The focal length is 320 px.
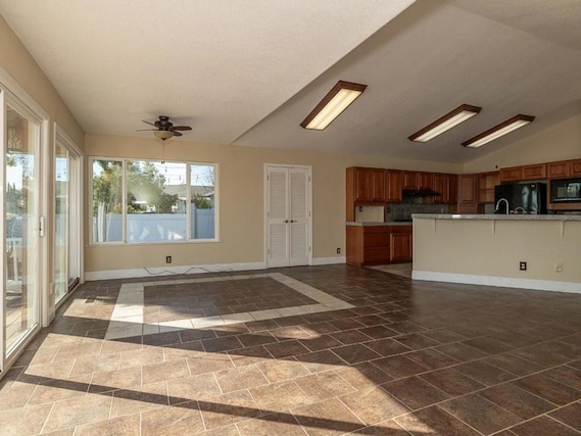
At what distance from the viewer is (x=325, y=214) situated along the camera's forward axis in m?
7.00

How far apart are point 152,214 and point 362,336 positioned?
4335 millimetres

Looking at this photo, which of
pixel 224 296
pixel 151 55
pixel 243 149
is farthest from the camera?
pixel 243 149

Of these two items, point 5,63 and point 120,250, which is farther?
point 120,250

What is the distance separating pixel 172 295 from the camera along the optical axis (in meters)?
4.33

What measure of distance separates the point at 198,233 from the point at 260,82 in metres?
3.42

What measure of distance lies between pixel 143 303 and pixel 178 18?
10.2 ft

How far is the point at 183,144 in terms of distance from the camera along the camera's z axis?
587cm

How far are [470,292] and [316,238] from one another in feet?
10.4

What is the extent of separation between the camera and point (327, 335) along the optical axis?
292 centimetres

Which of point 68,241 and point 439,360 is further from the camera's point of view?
point 68,241

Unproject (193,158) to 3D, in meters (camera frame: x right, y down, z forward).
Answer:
(-1.78, -1.09, 5.94)

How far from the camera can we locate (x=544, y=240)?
4557 mm

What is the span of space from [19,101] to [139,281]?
3264 mm

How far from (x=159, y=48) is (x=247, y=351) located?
2659mm

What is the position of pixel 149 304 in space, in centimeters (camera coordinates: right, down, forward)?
(-170, 104, 390)

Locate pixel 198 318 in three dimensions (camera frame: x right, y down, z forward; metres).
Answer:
(-0.97, 1.05, 3.42)

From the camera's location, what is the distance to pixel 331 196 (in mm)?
7063

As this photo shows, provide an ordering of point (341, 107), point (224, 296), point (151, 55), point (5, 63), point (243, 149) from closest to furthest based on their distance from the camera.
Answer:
point (5, 63) < point (151, 55) < point (224, 296) < point (341, 107) < point (243, 149)

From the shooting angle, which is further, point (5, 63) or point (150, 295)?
point (150, 295)

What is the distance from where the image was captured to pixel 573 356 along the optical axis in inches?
97.1

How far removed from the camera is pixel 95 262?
17.4 feet

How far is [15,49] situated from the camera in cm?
250
